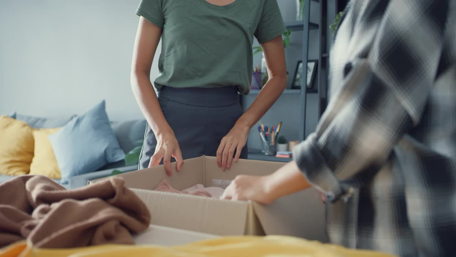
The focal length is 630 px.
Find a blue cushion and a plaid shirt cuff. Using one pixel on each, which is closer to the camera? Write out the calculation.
Blue cushion: pixel (86, 144), depth ≈ 384.2 cm
Plaid shirt cuff: pixel (317, 169), depth ≈ 127.1 cm
Compare the depths: 127.1 < 384.2
Answer: plaid shirt cuff
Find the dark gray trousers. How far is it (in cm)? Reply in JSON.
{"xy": [195, 120], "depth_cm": 201.6}
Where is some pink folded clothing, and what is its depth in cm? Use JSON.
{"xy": [192, 190], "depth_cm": 183.7}
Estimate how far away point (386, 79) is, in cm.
124.1
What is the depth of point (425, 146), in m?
1.269
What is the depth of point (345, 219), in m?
1.314
